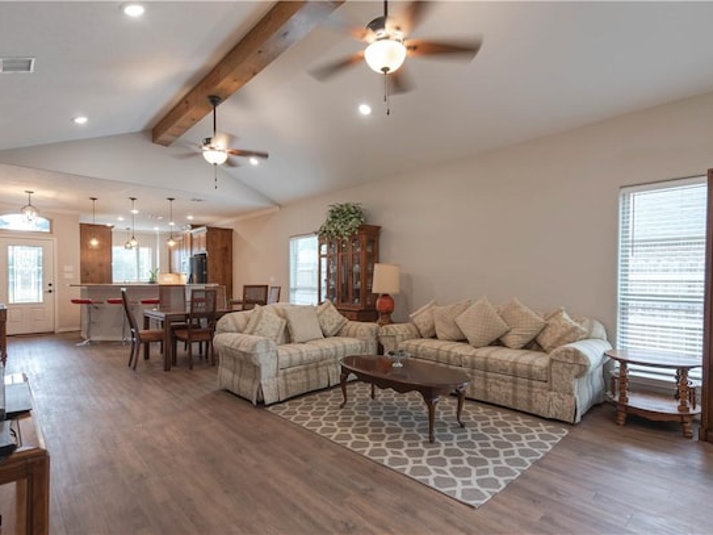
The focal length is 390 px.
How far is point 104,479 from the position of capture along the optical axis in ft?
8.36

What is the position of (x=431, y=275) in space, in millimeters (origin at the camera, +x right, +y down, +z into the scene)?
(1086, 113, 5559)

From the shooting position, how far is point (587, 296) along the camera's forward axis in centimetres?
403

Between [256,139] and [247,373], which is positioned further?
[256,139]

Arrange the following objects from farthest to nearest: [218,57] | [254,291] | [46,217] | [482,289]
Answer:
1. [46,217]
2. [254,291]
3. [482,289]
4. [218,57]

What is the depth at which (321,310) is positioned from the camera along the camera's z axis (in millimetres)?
4997

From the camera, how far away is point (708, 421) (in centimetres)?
287

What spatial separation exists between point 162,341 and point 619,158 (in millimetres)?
6024

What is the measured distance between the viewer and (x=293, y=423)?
11.1 ft

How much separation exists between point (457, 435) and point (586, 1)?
338cm

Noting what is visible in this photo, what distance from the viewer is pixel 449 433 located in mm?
3122

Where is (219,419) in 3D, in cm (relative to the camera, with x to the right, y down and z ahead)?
(-121, 136, 353)

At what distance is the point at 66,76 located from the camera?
3591 mm

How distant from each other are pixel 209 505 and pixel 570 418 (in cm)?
283

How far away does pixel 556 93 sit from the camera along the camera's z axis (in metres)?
3.70

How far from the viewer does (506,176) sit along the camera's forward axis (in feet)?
15.4

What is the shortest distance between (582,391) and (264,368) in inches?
116

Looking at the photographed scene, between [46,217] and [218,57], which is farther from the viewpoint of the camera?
[46,217]

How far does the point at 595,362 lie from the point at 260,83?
459 centimetres

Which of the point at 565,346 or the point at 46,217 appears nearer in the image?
the point at 565,346

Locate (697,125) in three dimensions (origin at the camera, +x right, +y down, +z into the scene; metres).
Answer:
(3.04, -1.26, 3.33)

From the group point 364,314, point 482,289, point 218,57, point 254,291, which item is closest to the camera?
point 218,57

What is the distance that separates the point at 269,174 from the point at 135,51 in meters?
3.64
